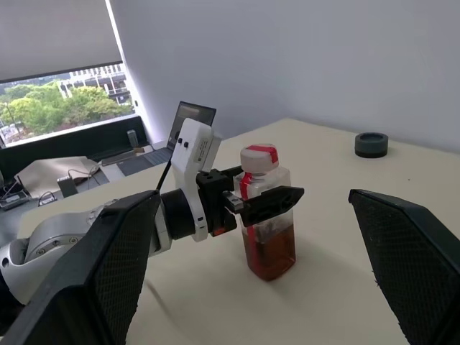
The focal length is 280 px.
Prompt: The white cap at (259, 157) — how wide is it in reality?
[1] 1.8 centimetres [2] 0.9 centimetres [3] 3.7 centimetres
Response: [3] 3.7 centimetres

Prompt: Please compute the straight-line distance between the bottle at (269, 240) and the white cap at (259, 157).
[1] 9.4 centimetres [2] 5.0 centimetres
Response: [1] 9.4 centimetres

